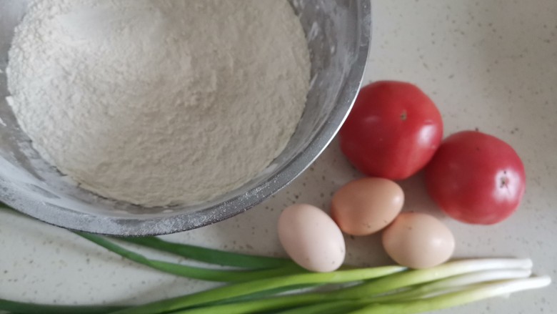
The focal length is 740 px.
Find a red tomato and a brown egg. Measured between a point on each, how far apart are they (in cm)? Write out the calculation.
Red tomato: at (391, 130), depth ≈ 57.5 cm
Brown egg: at (366, 205), depth ≈ 56.3 cm
Offset in the image plane ≈ 6.1 cm
Depth offset = 57.5 - 56.3 = 1.2 cm
Total distance = √(offset in the image plane² + depth offset²) = √(6.1² + 1.2²) = 6.2 cm
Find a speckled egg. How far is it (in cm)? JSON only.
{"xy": [311, 238], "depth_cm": 54.7}
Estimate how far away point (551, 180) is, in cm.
62.3
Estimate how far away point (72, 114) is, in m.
0.55
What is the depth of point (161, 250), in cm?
58.3
